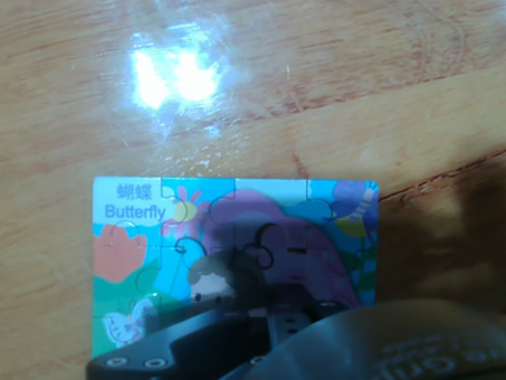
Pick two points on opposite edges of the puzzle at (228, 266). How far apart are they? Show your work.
Real span ≈ 12.1 cm
Edge pixels: (94, 266), (375, 266)
Apparent span = 375 - 94 = 281 px
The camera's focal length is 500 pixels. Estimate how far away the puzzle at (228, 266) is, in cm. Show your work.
Distance = focal length × real span / apparent span = 500 × 12.1 / 281 = 21.5 cm
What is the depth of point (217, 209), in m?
0.216
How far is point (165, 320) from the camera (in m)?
0.218
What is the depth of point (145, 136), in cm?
21.6
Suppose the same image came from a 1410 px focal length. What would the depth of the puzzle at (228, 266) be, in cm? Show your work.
Distance = focal length × real span / apparent span = 1410 × 12.1 / 281 = 60.7 cm
